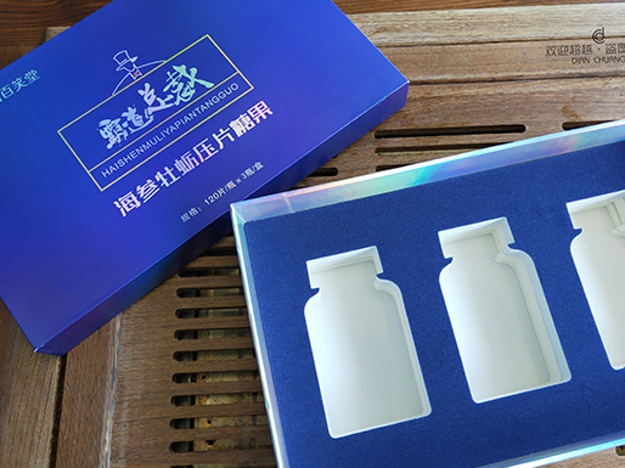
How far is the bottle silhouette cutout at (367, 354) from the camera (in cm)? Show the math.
Opposite edges: (337, 253), (380, 426)
Real size ≈ 11.1 cm
Size in pixels = √((380 − 337)² + (426 − 253)²) = 178 px
Focal length ≈ 480 px
Depth = focal length × real size ÷ size in pixels = 480 × 11.1 ÷ 178 = 29.9 cm
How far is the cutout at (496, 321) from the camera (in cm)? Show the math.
Opposite edges: (474, 223), (522, 392)
Real size ≈ 11.1 cm
Size in pixels = √((522 − 474)² + (392 − 223)²) = 176 px
Depth = focal length × real size ÷ size in pixels = 480 × 11.1 ÷ 176 = 30.3 cm
